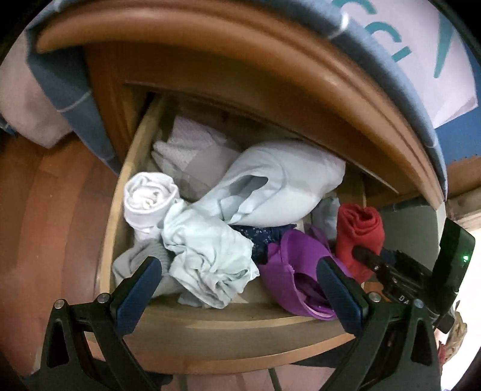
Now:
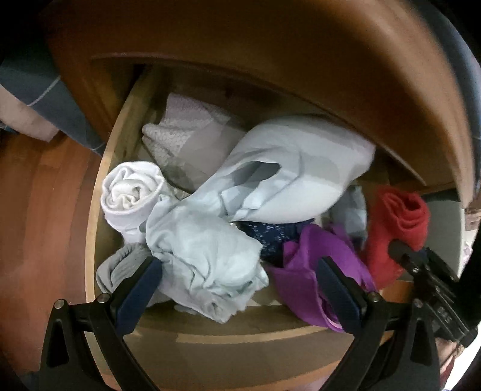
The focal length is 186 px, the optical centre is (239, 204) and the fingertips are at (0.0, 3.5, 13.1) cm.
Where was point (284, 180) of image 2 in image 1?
[271, 190]
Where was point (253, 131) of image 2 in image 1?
[247, 152]
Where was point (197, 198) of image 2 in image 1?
[201, 205]
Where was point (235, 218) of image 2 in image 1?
[231, 221]
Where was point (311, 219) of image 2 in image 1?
[292, 224]
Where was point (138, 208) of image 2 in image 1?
[157, 208]
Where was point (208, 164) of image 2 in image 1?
[209, 178]
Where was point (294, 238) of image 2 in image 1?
[277, 241]
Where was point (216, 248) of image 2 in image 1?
[220, 241]
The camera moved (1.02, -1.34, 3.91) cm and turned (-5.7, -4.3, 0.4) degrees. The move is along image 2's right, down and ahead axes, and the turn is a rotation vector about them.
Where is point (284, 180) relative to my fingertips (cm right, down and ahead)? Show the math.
In image 1: (271, 190)
Lens distortion: small
Corrected for the turn = (271, 190) rotated by (5.7, 4.3, -0.4) degrees = (286, 171)
Disparity in y = 171 - 180 = -9 px, too small to triangulate
Estimated depth ≈ 13.7 cm
Right of the camera = (x - centre x) · depth / focal length = (284 - 239) · 13.7 / 186 = 3.3 cm
Down from the camera = (y - centre y) · depth / focal length = (180 - 204) · 13.7 / 186 = -1.8 cm
From the fingertips = (right, down, depth) - fingertips = (3.3, -1.8, 13.7) - (0.0, 3.5, 13.1) = (3.3, -5.3, 0.6) cm
Would the fingertips close on that exact spot? no
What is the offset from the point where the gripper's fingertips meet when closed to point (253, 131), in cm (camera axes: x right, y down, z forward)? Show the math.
In image 1: (247, 152)
Lens distortion: small
Corrected for the turn = (247, 152) rotated by (5.7, 4.3, -0.4) degrees = (261, 131)
Disparity in x = 261 - 253 = 8 px, too small to triangulate
Estimated depth ≈ 14.1 cm
Right of the camera ≈ 1.1 cm
Down from the camera ≈ -5.8 cm
From the fingertips = (right, down, depth) - fingertips = (1.1, -5.8, 14.1) - (0.0, 3.5, 13.1) = (1.1, -9.3, 1.0) cm
Would the fingertips close on that exact spot? no
